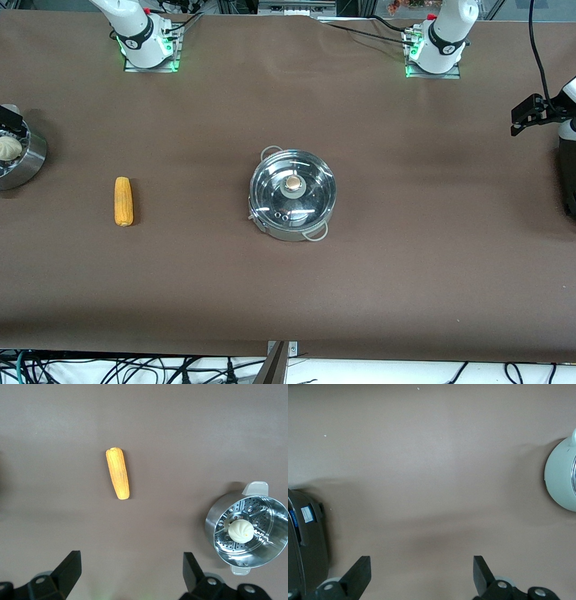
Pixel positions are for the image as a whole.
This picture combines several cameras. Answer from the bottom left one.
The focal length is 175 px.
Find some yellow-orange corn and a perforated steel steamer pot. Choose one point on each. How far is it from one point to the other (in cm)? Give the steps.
Yellow-orange corn: at (118, 473), depth ≈ 50.3 cm
Perforated steel steamer pot: at (233, 551), depth ≈ 61.4 cm
Offset across the image ≈ 47.1 cm
Depth offset = 61.4 - 50.3 = 11.1 cm
Distance = √(offset across the image² + depth offset²) = √(47.1² + 11.1²) = 48.4 cm
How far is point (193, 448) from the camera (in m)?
0.532
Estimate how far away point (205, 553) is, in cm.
62.0
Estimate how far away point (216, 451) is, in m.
0.535
